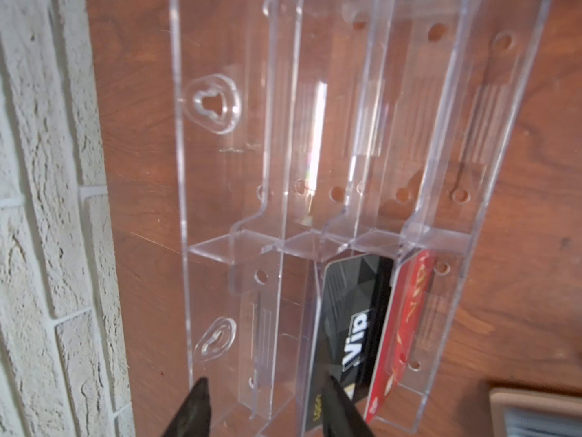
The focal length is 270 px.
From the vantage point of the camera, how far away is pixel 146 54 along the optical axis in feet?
0.764

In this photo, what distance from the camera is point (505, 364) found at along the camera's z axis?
156 millimetres

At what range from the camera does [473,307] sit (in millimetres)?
158

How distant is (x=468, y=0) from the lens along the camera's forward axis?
5.16 inches

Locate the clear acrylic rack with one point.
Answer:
(222, 146)

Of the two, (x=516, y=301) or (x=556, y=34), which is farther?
(x=516, y=301)

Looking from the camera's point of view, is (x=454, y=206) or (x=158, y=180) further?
(x=158, y=180)

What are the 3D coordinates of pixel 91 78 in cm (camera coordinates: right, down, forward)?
(-20.8, -13.6, 27.2)

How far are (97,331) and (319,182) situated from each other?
34.2 cm

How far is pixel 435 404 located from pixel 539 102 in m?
0.167

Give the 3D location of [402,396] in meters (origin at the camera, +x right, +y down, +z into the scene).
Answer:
(0.075, 0.114, 0.191)

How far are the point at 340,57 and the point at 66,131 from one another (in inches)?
10.82

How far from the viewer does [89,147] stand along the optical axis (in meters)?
0.283

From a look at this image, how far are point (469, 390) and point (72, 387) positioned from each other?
417 mm

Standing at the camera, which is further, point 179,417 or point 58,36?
point 58,36

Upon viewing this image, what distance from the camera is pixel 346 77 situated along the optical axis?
0.157 m

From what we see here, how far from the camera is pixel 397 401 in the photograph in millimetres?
193

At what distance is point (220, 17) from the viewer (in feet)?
0.624
